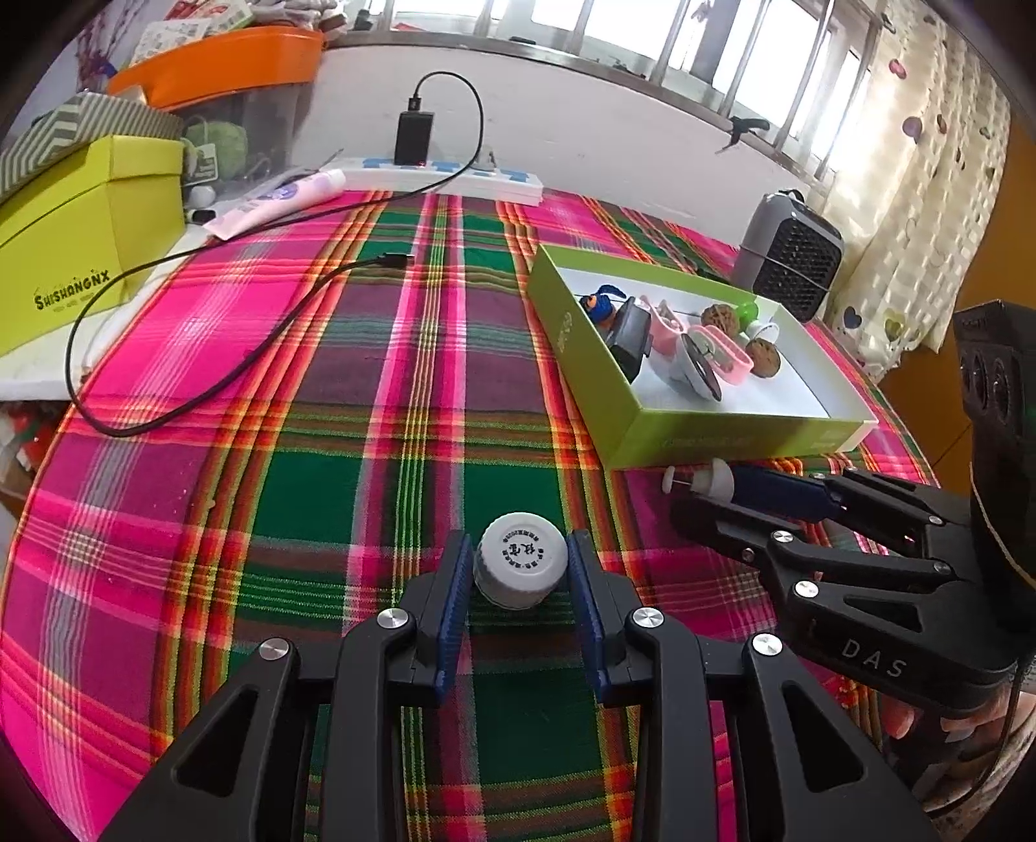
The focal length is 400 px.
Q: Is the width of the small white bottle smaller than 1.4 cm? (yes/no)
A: No.
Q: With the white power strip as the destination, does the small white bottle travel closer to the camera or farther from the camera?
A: Farther.
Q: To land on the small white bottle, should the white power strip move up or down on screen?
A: Down.
